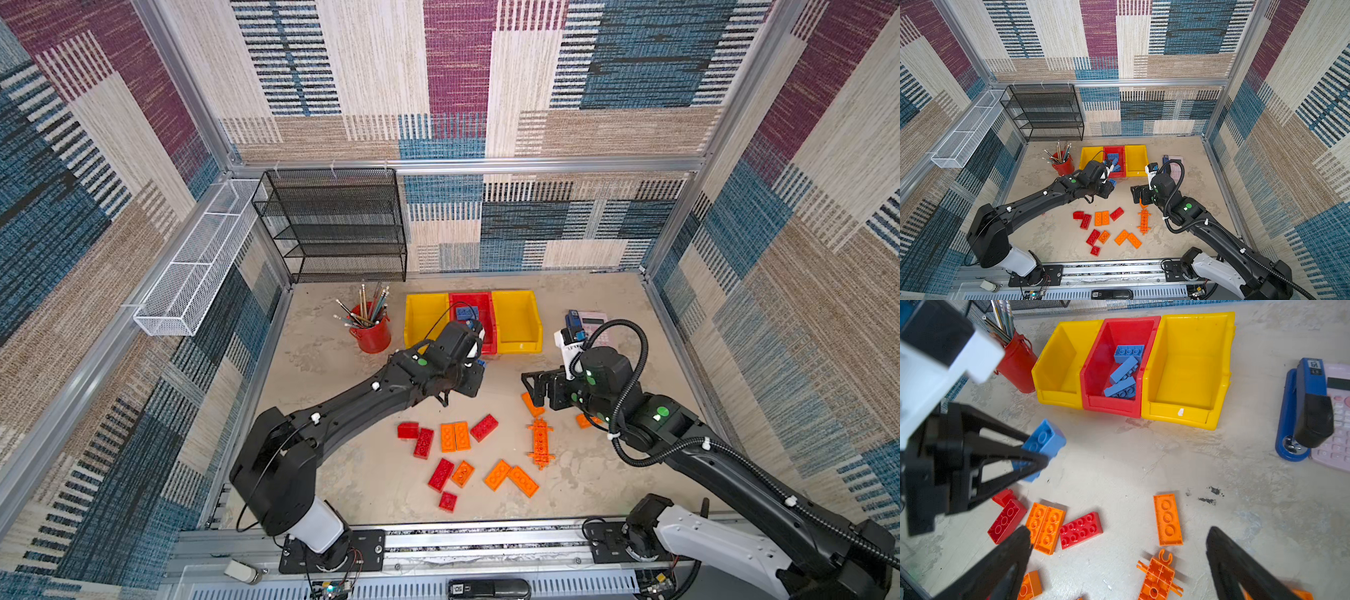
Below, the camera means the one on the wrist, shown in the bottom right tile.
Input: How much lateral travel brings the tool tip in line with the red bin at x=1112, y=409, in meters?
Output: Left by 0.007 metres.
